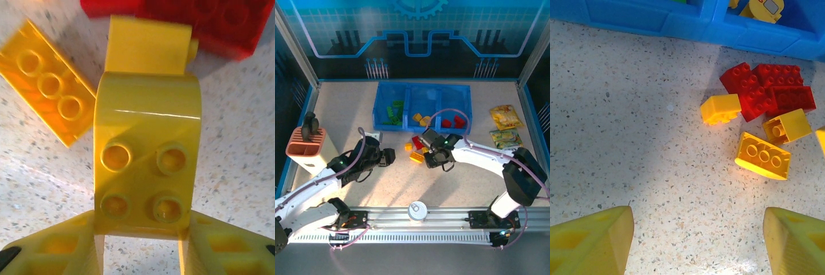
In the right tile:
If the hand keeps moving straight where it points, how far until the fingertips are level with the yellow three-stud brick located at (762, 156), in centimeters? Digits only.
13.9
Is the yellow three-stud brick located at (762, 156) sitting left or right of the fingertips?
right
